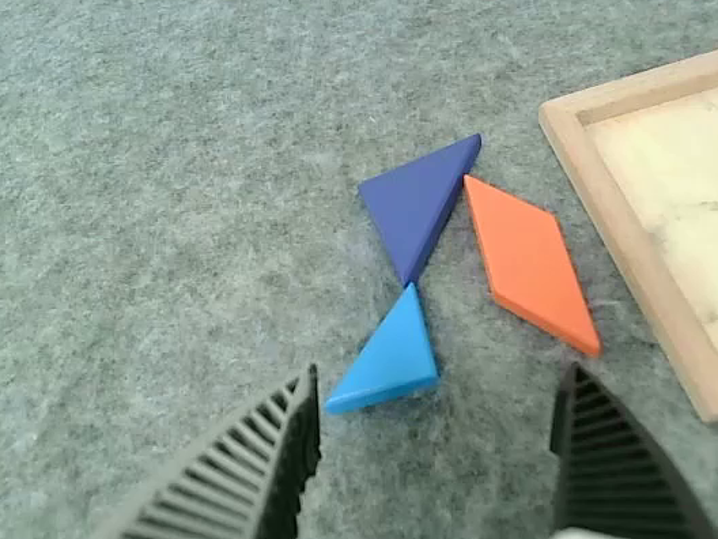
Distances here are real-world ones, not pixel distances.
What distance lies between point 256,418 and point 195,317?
0.116 meters

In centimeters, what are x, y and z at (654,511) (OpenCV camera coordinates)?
(4.1, 3.3, 8.3)

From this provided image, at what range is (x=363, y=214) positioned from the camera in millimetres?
221

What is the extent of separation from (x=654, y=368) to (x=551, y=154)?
0.273 ft

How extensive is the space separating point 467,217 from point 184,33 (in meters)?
0.174

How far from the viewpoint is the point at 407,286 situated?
0.641 feet

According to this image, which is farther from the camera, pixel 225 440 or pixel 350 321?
pixel 350 321

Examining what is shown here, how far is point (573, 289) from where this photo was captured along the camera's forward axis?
0.184m

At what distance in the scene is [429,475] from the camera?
0.560 ft

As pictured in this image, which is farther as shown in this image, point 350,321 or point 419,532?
point 350,321

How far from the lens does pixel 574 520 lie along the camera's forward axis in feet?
0.274

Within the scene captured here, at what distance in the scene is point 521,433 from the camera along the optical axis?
17.0cm

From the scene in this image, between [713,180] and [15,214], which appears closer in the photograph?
[713,180]

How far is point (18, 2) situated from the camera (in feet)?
1.115

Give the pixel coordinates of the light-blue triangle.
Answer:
(389, 355)

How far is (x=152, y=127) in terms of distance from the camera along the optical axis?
267 mm

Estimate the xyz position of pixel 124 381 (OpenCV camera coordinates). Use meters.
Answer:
(-0.077, 0.037, 0.206)

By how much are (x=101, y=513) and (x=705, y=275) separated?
19.4cm
